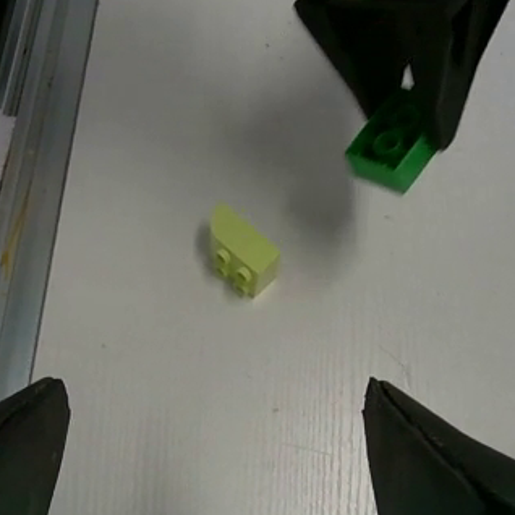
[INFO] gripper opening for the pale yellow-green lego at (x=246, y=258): 2 in
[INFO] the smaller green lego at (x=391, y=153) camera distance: 12 in
